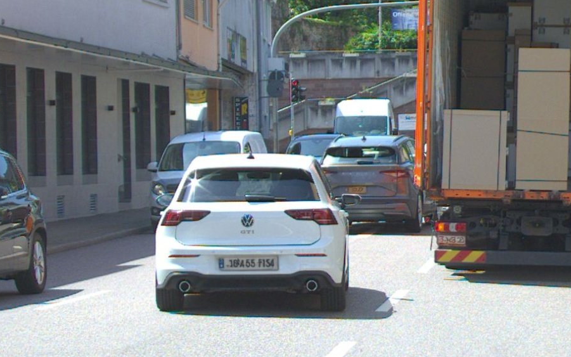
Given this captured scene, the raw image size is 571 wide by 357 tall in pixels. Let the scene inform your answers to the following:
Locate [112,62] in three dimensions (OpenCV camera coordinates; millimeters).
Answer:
(-3529, -2345, 44601)

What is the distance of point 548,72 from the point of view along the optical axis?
24629mm

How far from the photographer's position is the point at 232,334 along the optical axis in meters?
17.7

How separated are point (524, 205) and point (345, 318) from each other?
661cm

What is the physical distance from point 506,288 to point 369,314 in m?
3.99

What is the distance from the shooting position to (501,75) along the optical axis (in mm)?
29396

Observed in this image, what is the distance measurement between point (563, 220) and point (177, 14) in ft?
86.2

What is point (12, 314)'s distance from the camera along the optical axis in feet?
67.0

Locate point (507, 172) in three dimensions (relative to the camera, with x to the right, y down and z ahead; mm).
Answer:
(2536, -74, 24733)

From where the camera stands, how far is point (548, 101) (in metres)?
24.6

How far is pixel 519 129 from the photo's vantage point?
81.0 feet

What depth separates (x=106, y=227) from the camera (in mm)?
38810

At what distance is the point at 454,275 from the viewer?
83.2ft

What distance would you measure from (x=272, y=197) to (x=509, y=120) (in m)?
6.31

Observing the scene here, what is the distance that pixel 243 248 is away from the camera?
62.8 feet

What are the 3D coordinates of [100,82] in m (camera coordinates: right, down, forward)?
(-3.69, -1.89, 43.67)
